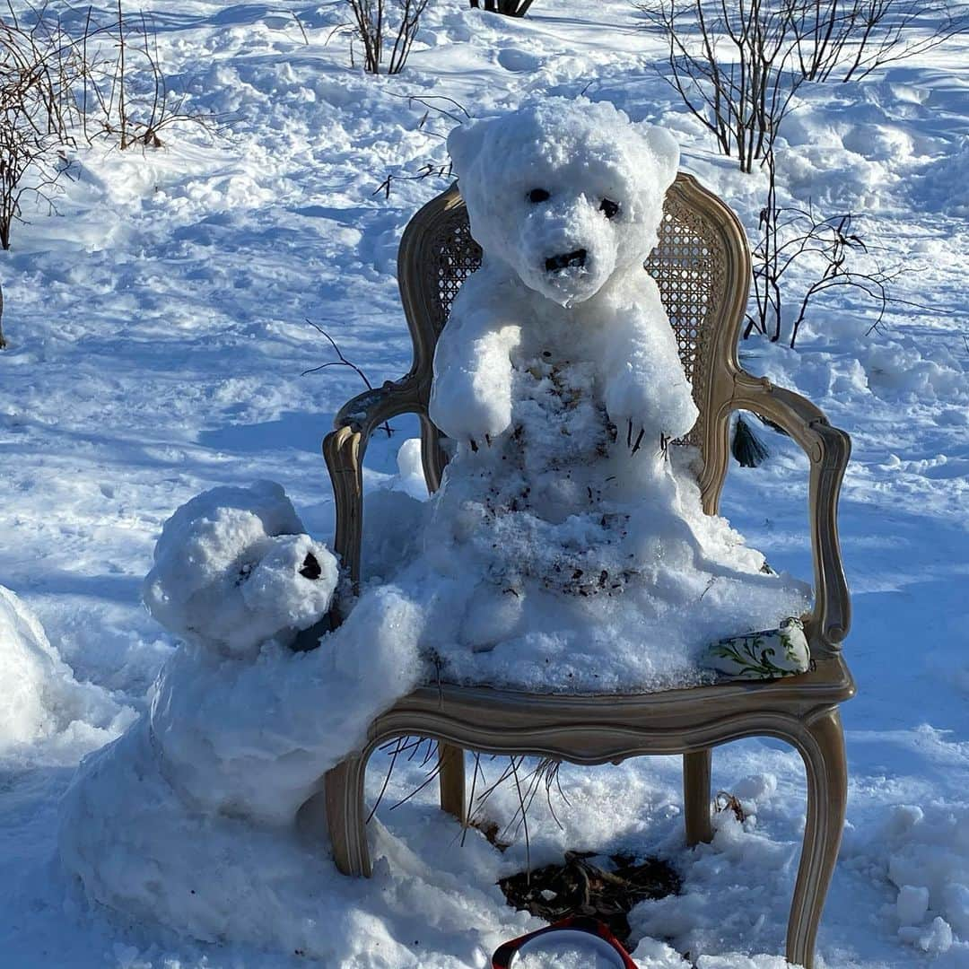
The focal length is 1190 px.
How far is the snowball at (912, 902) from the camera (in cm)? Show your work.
Edges: (911, 885), (911, 926)
Physical size ~ 6.3 cm
Size in the image = 926 - 885 = 41 px
Distance = focal length * physical size / size in the image = 1190 * 6.3 / 41 = 182.9 cm
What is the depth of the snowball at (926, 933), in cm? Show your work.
Edges: (898, 933), (953, 933)
Physical size ~ 8.2 cm
Size in the image = 953 - 898 = 55 px
Distance = focal length * physical size / size in the image = 1190 * 8.2 / 55 = 177.4 cm
